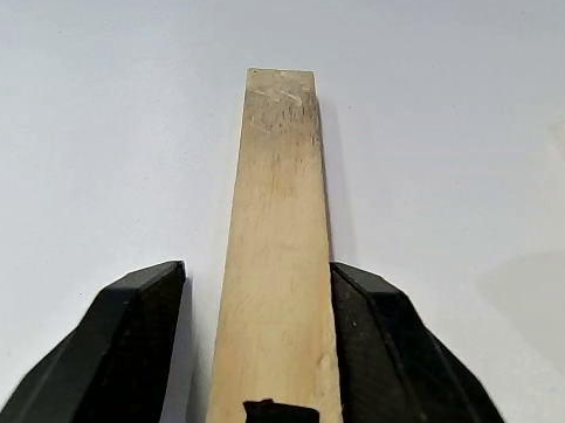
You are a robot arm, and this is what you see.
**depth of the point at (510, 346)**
The camera is 9 cm from the point at (510, 346).

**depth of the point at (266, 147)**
The camera is 12 cm from the point at (266, 147).

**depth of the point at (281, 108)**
The camera is 13 cm from the point at (281, 108).

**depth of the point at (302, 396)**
The camera is 7 cm from the point at (302, 396).

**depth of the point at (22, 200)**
The camera is 11 cm from the point at (22, 200).

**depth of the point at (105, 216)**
The camera is 11 cm from the point at (105, 216).

